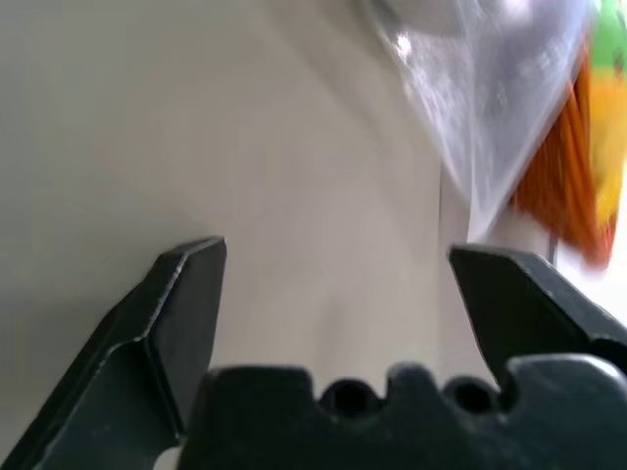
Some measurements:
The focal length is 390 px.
Estimate the camera's range to pixel [206, 356].
8.1 centimeters.
What's the range from the camera to pixel [144, 184]?
8.9 centimeters.
pixel [170, 416] or pixel [329, 318] nearer to camera
Pixel [170, 416].
Please report the distance between the lens and pixel [146, 231].
8.9 centimeters.
What's the camera depth reading for pixel [149, 305]?
6.4 centimeters.
Need depth of pixel [583, 304] from the camera.
6.3 centimeters.
If you stretched a string from pixel [149, 305] straight to pixel [329, 318], how long would it be?
8.6 centimeters.
